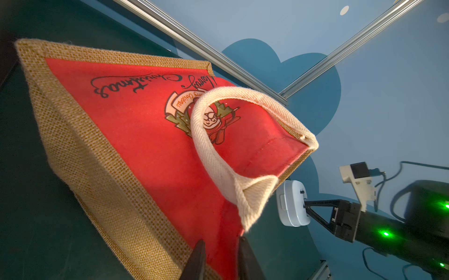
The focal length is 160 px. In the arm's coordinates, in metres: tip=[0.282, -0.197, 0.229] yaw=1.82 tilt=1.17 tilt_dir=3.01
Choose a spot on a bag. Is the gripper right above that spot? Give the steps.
Bag: at (172, 170)
Where the gripper would land: (221, 231)
Offset right in the picture ≈ -0.023 m
Offset up in the picture ≈ 0.042 m
Picture right, in the arm's axes = (cos(yaw), sin(yaw)) = (cos(1.82), sin(1.82)) = (-0.247, 0.969)
Picture up, in the arm's axes = (-sin(yaw), cos(yaw)) = (-0.969, -0.247)
Move = offset right × picture right + offset up × picture up = -0.023 × (-0.247, 0.969) + 0.042 × (-0.969, -0.247) = (-0.035, -0.033) m
New position = tip + move = (0.282, -0.197) + (-0.035, -0.033) = (0.247, -0.230) m
Length of the move = √((-0.035)² + (-0.033)²) = 0.048 m
Lined up (within 0.02 m)? 0.048 ≥ 0.02, so no
